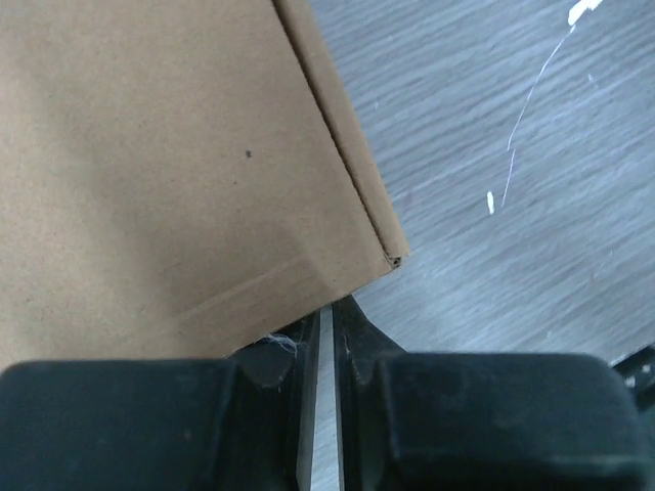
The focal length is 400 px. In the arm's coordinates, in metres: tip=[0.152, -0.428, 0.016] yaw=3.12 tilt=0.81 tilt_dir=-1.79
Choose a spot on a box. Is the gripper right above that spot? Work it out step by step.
Box: pixel (194, 199)
Spot straight below the gripper: (320, 291)
Offset right in the image ≈ -0.042 m
Offset up in the image ≈ 0.033 m
Image right, in the arm's axes = (cos(yaw), sin(yaw)) = (cos(3.12), sin(3.12)) = (-1.000, 0.022)
Image up, in the arm's axes = (-sin(yaw), cos(yaw)) = (-0.022, -1.000)
Move = offset right × image right + offset up × image up = -0.042 × (-1.000, 0.022) + 0.033 × (-0.022, -1.000) = (0.041, -0.034) m
Goal = tip + move = (0.152, -0.428) + (0.041, -0.034) = (0.193, -0.462) m
Length of the move = √(0.041² + (-0.034)²) = 0.053 m
Lined up (within 0.02 m)? 0.053 ≥ 0.02, so no
